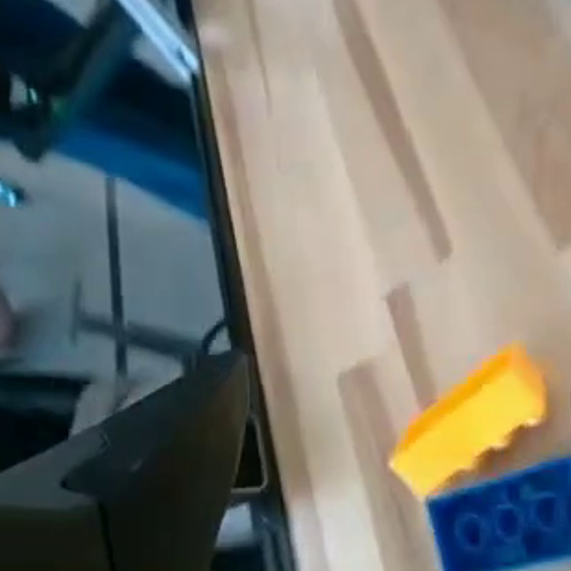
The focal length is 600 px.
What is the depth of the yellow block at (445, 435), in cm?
23.9
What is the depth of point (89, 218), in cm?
234.9
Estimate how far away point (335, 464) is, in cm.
30.8
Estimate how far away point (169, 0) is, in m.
0.542
